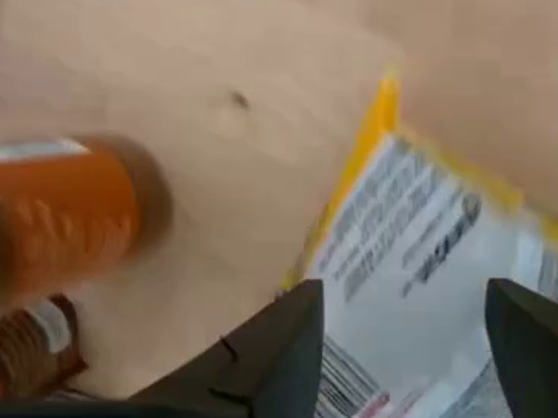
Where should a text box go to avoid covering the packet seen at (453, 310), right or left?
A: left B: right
A
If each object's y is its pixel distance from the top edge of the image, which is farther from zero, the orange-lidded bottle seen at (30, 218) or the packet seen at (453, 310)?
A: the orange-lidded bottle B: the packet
B
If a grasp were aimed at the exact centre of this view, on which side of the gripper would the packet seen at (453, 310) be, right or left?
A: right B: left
A
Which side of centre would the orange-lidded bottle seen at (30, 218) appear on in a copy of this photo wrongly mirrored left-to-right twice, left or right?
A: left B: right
A
